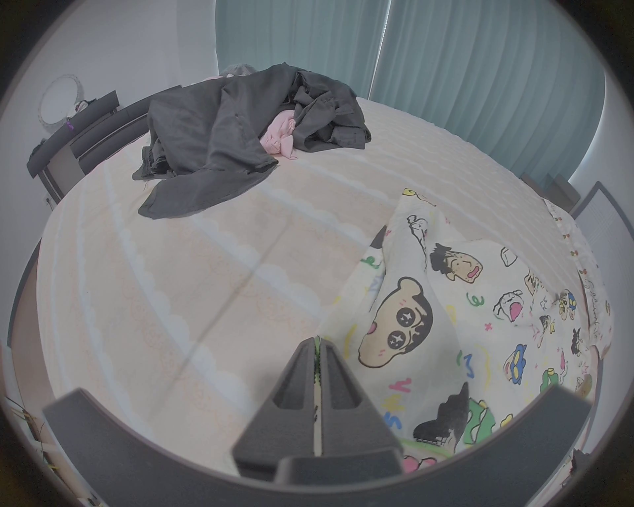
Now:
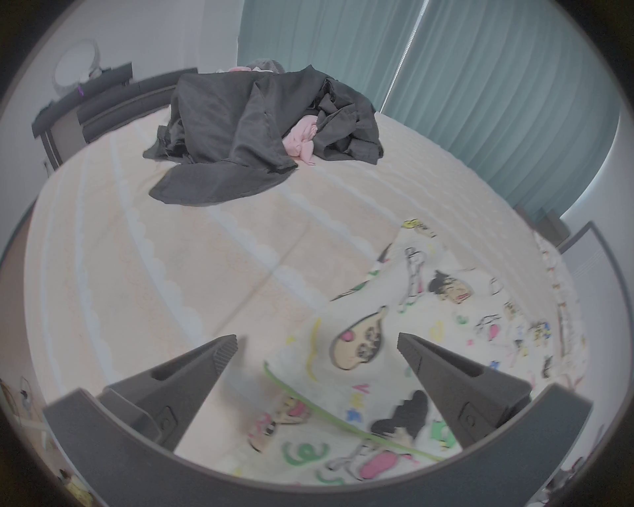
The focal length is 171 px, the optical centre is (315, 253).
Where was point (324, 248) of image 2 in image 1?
[308, 239]
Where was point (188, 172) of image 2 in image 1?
[170, 186]
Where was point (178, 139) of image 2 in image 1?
[160, 156]
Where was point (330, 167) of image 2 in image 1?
[314, 158]
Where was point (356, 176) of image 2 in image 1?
[341, 163]
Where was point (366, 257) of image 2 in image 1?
[357, 244]
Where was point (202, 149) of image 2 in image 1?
[182, 162]
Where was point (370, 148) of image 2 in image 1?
[355, 133]
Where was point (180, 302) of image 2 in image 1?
[167, 311]
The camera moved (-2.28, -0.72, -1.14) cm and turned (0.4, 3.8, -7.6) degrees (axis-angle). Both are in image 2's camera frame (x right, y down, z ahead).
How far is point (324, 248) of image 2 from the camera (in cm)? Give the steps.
In image 1: (308, 239)
Lens distortion: small
With the camera's turn undone = (308, 239) rotated by (-0.4, -3.8, 7.6) degrees = (298, 239)
Disparity in x = 298 - 324 = -26 px
Pixels from centre = 298 - 315 = -17 px
Depth = (focal length * move right - pixels from centre * move ahead) / disparity = (171 * (-2.28) - (-17) * (-1.14)) / (-26) = (-389.88 - 19.38) / (-26) = -409.26 / (-26) = 15.7 cm
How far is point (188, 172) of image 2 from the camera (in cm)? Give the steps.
In image 1: (170, 186)
Lens distortion: too large to triangulate
Depth ~ 15.3 cm
